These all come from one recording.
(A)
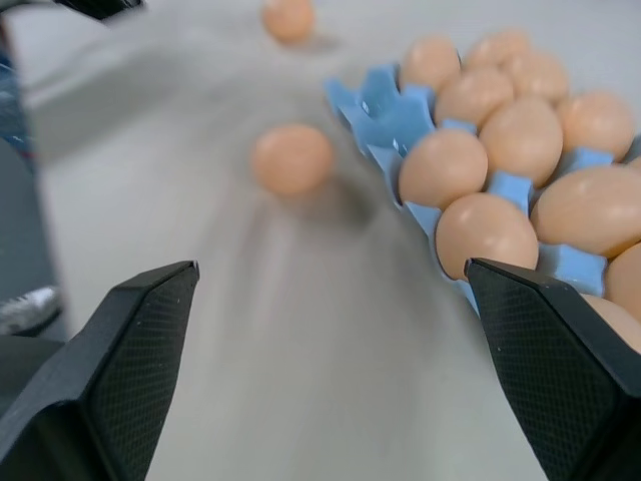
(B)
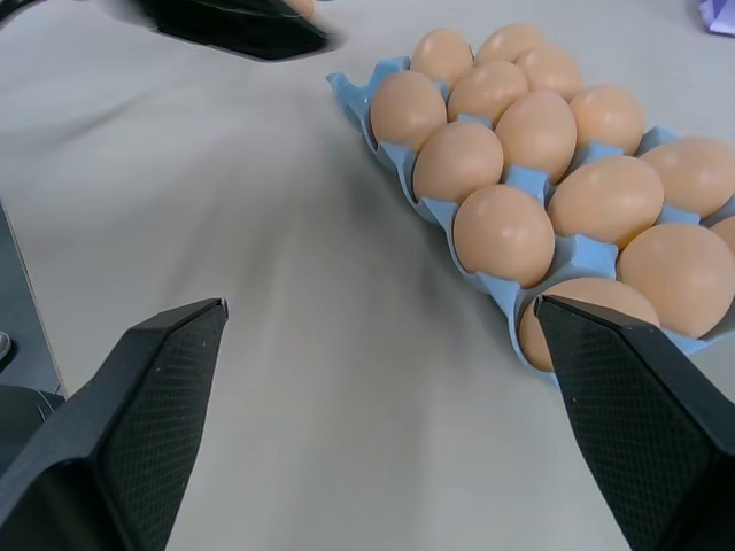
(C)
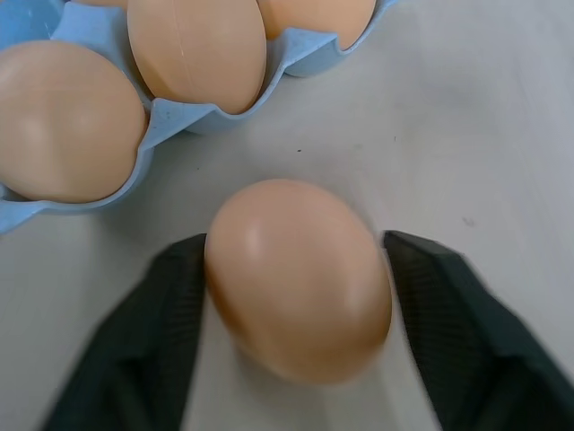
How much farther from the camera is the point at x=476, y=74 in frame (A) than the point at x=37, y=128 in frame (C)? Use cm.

15.3 centimetres

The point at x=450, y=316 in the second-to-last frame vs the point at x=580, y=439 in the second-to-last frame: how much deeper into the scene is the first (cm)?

13.4 centimetres

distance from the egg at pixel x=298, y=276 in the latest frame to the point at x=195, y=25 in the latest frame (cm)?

6.9 centimetres

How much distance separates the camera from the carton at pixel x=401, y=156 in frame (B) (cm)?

23.7 centimetres

